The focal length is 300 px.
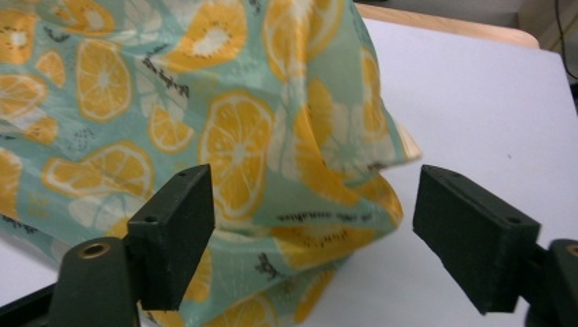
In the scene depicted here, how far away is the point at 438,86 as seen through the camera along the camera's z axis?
27.5 centimetres

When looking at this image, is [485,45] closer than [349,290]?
No

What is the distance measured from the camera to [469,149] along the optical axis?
0.757 ft

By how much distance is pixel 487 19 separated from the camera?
147.5 cm

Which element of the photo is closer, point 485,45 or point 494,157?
point 494,157

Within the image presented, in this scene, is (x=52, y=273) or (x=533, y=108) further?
(x=533, y=108)

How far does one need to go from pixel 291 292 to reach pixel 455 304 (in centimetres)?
9.3

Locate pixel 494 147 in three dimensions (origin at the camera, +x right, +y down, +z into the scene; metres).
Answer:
(0.162, -0.012, 0.231)

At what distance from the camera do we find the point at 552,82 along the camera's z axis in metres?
0.278

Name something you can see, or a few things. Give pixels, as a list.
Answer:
- cloth (205, 102)

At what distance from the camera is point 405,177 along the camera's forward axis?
0.706 feet

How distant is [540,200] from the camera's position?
0.669 ft

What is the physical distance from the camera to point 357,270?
0.582 ft

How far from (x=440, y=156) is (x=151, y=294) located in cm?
22.0

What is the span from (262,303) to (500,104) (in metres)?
0.260

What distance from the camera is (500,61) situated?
29.7 cm

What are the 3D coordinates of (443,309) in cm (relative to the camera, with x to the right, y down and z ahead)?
(8.7, 8.2, 16.4)

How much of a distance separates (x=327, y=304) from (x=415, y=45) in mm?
277
